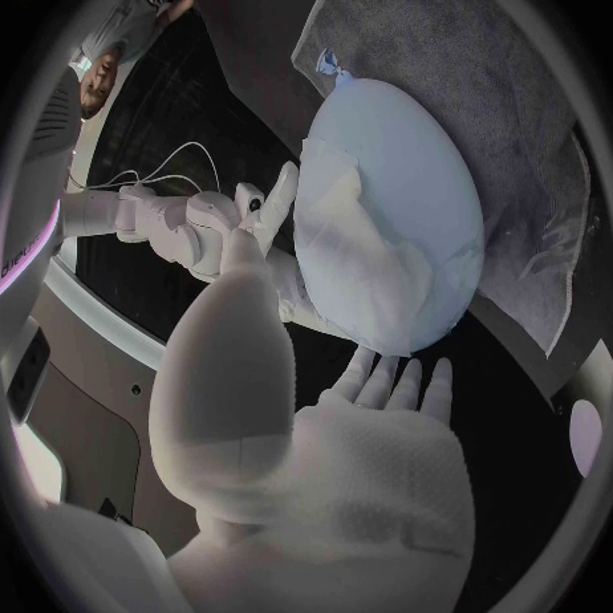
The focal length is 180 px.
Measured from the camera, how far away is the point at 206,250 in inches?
9.39

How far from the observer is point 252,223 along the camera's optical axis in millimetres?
179

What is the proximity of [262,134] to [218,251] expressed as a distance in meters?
0.975

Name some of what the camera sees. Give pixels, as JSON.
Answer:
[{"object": "white sheet face mask", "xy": [349, 252]}]

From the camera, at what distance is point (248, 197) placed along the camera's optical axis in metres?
0.213

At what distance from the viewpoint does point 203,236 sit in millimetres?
228

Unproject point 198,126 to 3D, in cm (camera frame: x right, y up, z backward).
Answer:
(-61.9, 81.5, -71.8)

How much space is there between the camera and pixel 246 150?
88.2cm

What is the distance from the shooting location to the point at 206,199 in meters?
0.221

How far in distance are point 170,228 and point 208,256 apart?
0.250 feet

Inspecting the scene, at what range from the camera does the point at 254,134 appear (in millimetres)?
849

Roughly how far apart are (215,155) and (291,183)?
42.14 inches

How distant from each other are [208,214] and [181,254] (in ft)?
0.235

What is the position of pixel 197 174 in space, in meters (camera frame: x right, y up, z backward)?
(-0.648, 0.621, -0.840)

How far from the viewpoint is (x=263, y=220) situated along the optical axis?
0.557ft
